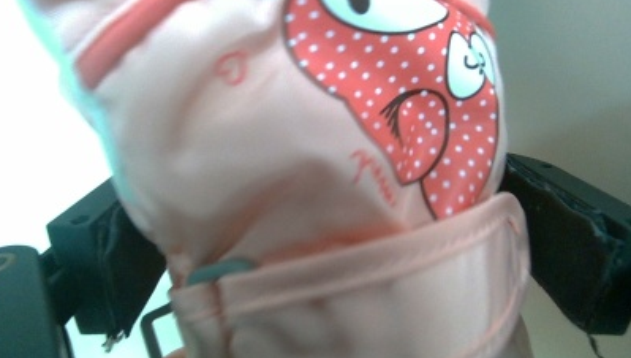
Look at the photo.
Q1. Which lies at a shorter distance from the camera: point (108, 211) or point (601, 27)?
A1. point (108, 211)

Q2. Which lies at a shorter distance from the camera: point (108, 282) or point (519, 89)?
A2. point (108, 282)

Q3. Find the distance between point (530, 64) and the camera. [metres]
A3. 0.153

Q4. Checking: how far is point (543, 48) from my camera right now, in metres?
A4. 0.154

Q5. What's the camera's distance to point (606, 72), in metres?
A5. 0.156

